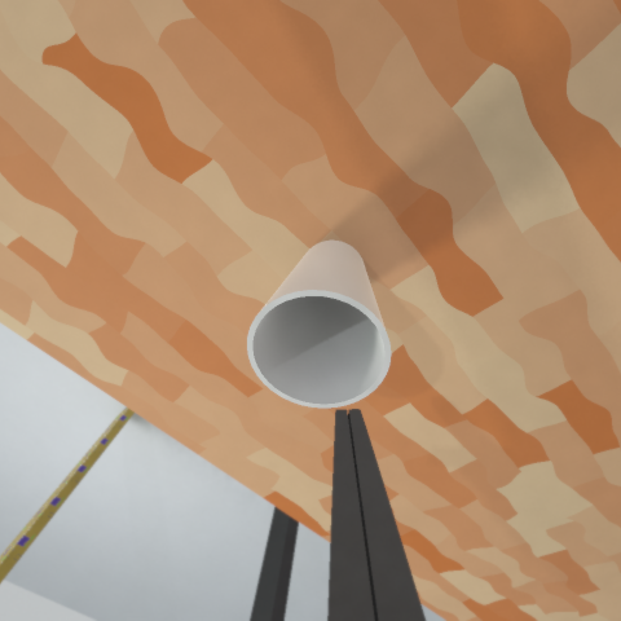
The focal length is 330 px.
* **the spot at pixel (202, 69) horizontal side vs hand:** left
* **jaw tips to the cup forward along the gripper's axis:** 97 mm
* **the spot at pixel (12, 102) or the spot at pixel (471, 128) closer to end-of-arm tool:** the spot at pixel (471, 128)
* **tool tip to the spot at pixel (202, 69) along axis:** 149 mm
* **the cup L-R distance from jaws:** left 8 mm
